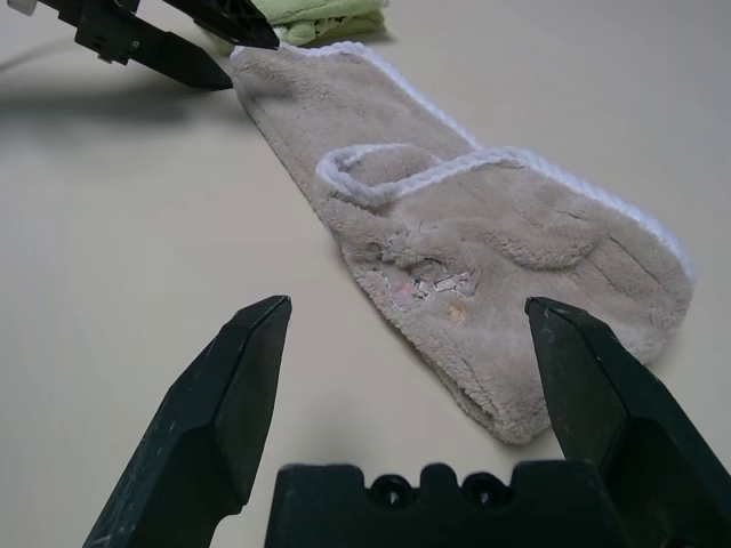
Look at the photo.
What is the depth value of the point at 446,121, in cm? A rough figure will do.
27 cm.
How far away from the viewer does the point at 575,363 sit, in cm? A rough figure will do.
It's roughly 10 cm from the lens.
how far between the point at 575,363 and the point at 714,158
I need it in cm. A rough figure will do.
~29 cm
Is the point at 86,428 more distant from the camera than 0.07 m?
yes
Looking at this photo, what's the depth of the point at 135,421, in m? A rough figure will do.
The depth is 0.16 m.
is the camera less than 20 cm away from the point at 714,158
no
